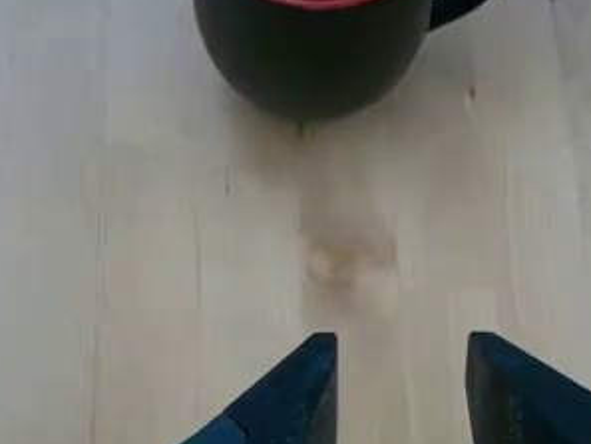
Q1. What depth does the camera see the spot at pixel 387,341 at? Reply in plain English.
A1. The depth is 29.4 centimeters.

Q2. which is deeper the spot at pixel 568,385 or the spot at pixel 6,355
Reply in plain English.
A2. The spot at pixel 6,355, it's more distant.

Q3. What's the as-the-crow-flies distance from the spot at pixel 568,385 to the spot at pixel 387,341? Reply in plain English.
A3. About 21.6 centimeters, straight-line.

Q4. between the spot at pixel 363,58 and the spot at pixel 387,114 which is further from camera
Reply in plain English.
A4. It's the spot at pixel 387,114.

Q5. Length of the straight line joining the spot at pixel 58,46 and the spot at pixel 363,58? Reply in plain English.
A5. Around 17.0 centimeters, point to point.

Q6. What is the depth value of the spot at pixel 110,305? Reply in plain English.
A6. Somewhere near 29.8 centimeters.

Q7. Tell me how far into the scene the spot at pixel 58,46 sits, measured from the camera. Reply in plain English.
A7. Close to 33.4 centimeters.

